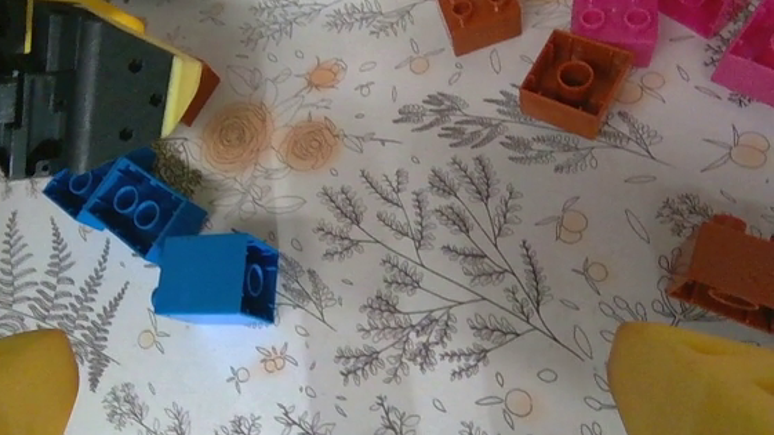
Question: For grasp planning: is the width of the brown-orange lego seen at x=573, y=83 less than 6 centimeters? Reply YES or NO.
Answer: YES.

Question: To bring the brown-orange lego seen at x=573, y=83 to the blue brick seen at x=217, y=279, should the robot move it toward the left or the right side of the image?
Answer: Left.

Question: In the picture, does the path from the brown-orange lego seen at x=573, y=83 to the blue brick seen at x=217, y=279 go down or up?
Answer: Down.

